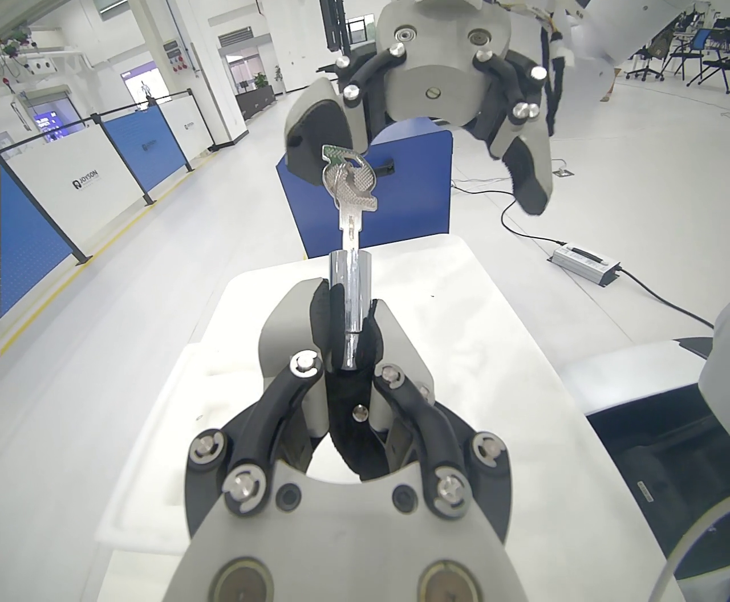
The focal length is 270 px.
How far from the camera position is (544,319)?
114.7 cm

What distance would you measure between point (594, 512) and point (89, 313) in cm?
272.2

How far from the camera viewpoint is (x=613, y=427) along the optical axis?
1.755 feet

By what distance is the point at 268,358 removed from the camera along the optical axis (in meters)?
0.091

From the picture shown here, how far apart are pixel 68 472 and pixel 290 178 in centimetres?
147.5

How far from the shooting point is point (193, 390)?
0.429 metres

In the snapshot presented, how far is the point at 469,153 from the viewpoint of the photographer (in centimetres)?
272.1

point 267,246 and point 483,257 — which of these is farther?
point 267,246

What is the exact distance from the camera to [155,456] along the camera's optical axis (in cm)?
35.3

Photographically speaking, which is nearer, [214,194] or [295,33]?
[214,194]

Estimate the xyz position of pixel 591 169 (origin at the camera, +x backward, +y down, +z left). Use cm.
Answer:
(-203.1, -108.1, -191.1)

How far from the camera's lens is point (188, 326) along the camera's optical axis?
1.551 metres

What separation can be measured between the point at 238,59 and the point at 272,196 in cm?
512.6

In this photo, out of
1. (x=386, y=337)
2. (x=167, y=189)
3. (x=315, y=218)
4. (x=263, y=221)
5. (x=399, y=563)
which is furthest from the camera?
(x=167, y=189)

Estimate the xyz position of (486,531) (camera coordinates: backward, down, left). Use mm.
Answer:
(-52, 45, -28)

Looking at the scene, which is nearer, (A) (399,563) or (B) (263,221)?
(A) (399,563)

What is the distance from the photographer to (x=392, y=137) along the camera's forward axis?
615mm

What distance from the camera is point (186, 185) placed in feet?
13.008

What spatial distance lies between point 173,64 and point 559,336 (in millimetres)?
6657

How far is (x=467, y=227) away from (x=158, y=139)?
181.74 inches

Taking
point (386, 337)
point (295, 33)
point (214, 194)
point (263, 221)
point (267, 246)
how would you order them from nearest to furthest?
point (386, 337) → point (267, 246) → point (263, 221) → point (214, 194) → point (295, 33)

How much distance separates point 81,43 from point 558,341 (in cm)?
735.2

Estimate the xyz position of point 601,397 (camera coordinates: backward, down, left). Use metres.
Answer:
(-0.548, 0.193, -0.536)
